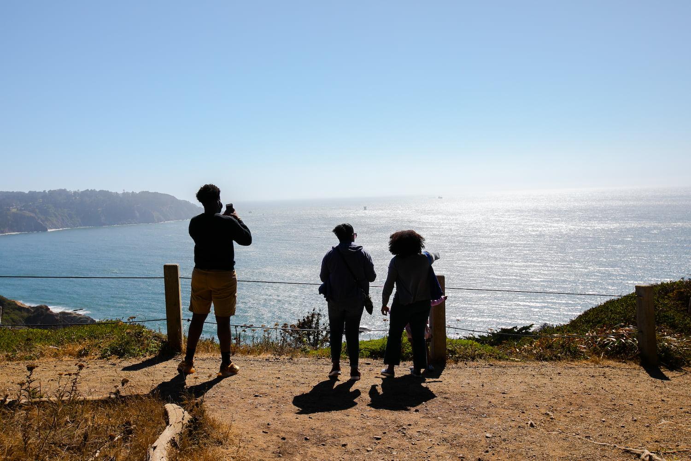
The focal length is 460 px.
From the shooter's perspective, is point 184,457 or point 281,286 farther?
point 281,286

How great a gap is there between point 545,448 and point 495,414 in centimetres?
79

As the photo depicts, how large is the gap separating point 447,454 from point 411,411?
980 millimetres

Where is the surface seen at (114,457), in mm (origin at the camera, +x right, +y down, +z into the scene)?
(-1616, 1581, 3244)

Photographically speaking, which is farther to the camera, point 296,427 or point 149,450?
point 296,427

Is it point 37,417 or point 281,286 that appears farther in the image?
point 281,286

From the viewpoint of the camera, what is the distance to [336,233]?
17.7ft

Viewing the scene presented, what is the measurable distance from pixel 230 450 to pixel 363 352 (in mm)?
5027

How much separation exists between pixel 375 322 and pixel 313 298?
10.5 meters

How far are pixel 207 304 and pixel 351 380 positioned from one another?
1955 millimetres

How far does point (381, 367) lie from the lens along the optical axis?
6.58m

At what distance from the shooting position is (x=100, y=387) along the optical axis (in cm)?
513

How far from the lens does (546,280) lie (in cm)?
5141

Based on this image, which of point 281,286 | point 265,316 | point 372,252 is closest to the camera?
point 265,316

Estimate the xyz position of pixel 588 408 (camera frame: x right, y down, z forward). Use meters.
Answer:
(2.49, 1.82, 4.76)

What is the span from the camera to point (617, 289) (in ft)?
150

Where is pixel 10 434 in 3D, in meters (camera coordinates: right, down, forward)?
(-2.52, 1.54, 3.50)

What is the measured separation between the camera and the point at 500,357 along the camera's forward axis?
7293 millimetres

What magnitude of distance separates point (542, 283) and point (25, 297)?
5836 cm

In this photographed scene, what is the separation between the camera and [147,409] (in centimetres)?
404

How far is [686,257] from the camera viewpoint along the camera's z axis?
60.2 meters

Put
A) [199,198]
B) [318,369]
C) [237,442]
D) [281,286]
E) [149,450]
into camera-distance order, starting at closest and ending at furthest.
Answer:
[149,450] → [237,442] → [199,198] → [318,369] → [281,286]

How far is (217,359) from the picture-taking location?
258 inches
